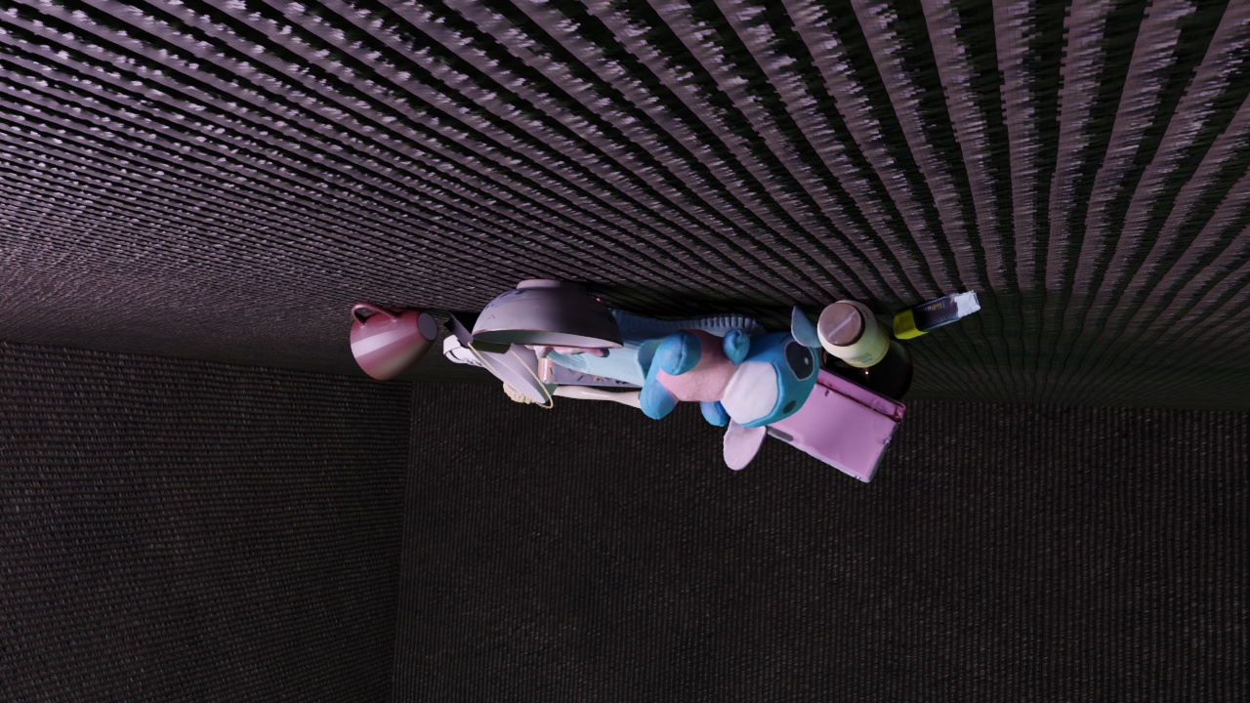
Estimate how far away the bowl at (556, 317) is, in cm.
85.9
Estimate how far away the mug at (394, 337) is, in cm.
110.8
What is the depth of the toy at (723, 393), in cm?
96.2
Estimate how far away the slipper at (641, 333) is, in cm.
102.1
